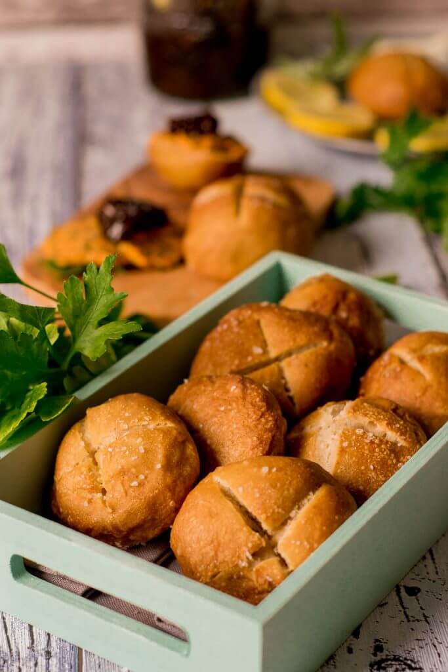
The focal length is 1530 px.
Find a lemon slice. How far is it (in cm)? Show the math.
Location: (333, 119)
Opposite edges: (286, 117), (374, 121)
Size in pixels = sqrt((374 - 286)**2 + (121 - 117)**2) = 88 px
Actual size ~ 6.5 cm
Distance = focal length * actual size / size in pixels = 1530 * 6.5 / 88 = 113.0 cm
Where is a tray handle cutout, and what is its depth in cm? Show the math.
Location: (102, 611)
Opposite edges: (10, 571), (189, 644)
Size in pixels = sqrt((189 - 10)**2 + (644 - 571)**2) = 193 px
Actual size ~ 8.4 cm
Distance = focal length * actual size / size in pixels = 1530 * 8.4 / 193 = 66.6 cm
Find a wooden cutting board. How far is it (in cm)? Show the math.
Location: (180, 277)
Opposite edges: (33, 294), (334, 191)
Size in pixels = sqrt((334 - 33)**2 + (294 - 191)**2) = 318 px
Actual size ~ 19.7 cm
Distance = focal length * actual size / size in pixels = 1530 * 19.7 / 318 = 94.8 cm
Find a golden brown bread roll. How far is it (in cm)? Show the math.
Location: (256, 523)
Opposite edges: (178, 560), (341, 485)
Size in pixels = sqrt((341 - 178)**2 + (560 - 485)**2) = 179 px
Actual size ~ 7.6 cm
Distance = focal length * actual size / size in pixels = 1530 * 7.6 / 179 = 65.0 cm
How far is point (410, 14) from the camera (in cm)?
138.8
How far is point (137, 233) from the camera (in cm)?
96.6
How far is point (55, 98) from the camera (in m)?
1.271
